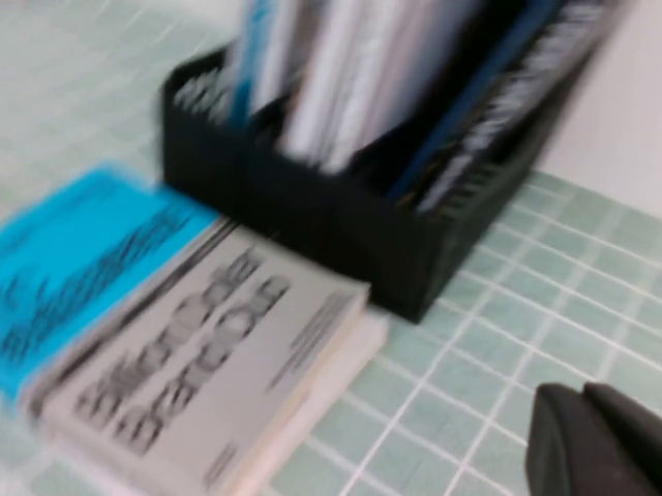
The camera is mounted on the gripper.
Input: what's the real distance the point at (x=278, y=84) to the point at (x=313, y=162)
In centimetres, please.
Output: About 8.0 centimetres.
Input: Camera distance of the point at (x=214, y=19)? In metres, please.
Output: About 0.663 metres.
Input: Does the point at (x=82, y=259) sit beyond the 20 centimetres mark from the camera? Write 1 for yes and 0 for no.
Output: 1
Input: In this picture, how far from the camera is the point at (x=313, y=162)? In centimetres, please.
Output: About 37.9 centimetres.
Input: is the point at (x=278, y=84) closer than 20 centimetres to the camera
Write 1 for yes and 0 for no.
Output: 0
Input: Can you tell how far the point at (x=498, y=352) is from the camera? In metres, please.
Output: About 0.402 metres.
